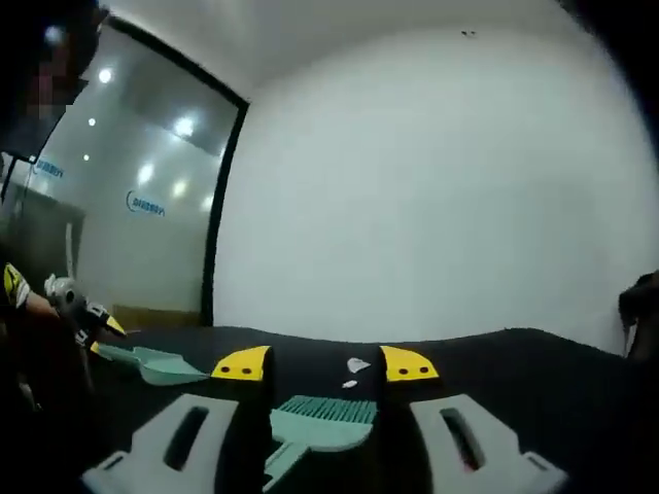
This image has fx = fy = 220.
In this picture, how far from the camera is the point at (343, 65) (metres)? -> Around 0.967 m.
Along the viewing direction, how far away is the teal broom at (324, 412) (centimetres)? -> Around 20.7 cm.
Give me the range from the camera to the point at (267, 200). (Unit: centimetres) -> Around 98.8 cm.
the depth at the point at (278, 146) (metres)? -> Around 1.037 m.
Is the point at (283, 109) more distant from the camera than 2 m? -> No.
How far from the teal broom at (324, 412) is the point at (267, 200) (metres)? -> Around 0.932 m.
